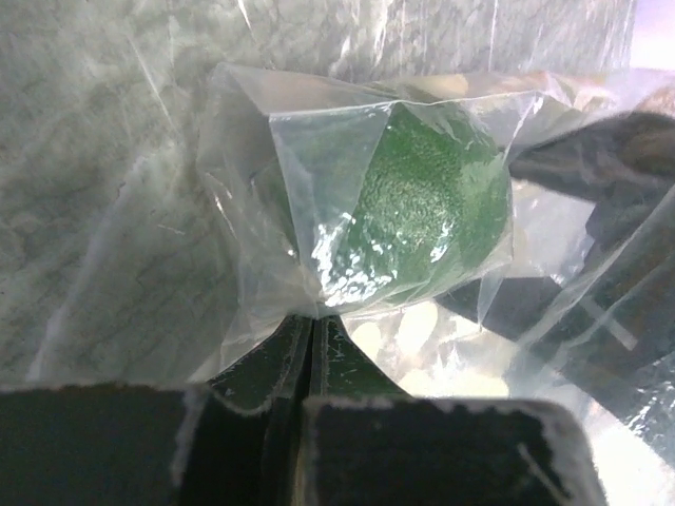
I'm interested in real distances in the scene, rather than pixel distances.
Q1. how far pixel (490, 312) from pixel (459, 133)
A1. Roughly 3.7 inches

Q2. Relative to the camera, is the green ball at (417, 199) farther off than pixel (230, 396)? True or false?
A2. True

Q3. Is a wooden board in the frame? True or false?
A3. False

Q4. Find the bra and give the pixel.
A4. No bra visible

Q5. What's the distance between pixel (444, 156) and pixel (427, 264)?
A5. Roughly 1.2 inches

